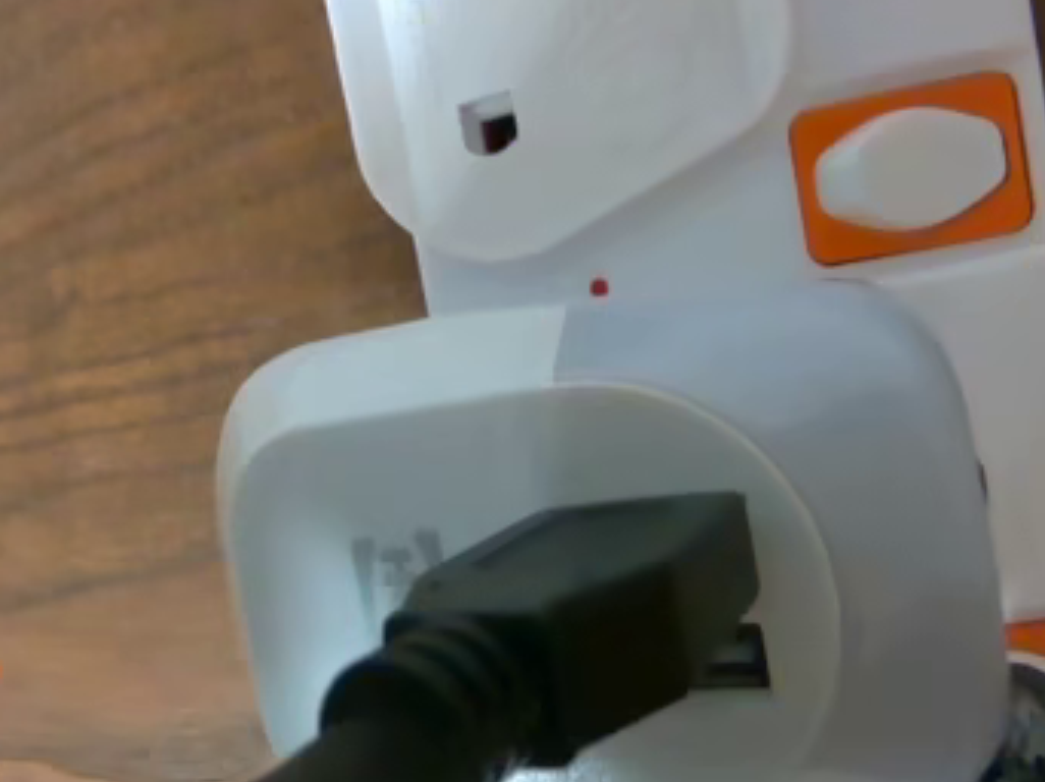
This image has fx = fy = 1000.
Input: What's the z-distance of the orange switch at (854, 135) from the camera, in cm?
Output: 9.4 centimetres
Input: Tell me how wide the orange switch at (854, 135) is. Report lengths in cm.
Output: 2.1 centimetres
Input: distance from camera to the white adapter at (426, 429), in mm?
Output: 81 millimetres
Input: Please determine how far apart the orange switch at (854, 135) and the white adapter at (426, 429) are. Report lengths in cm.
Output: 5.1 centimetres
